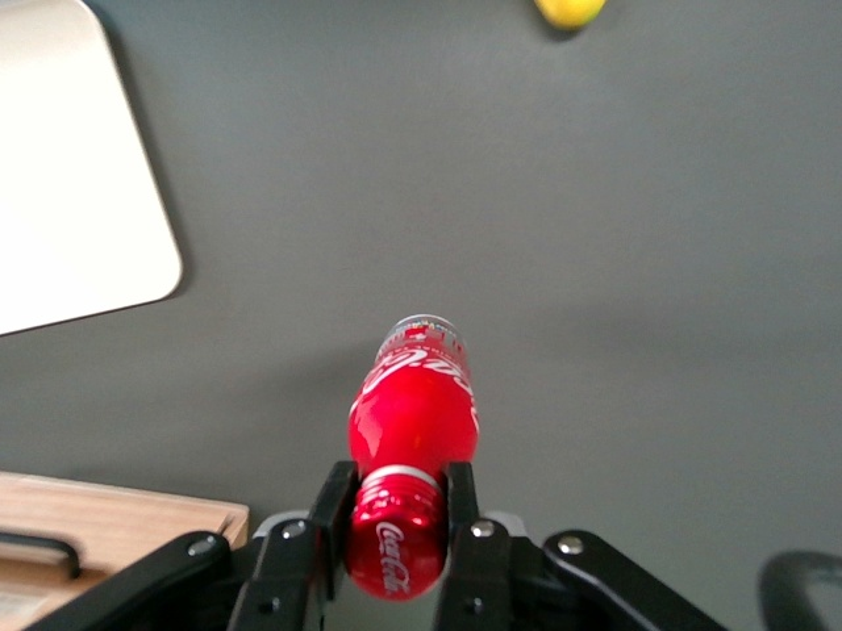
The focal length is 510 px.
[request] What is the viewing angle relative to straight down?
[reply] 13°
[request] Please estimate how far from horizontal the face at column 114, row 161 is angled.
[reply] 2°
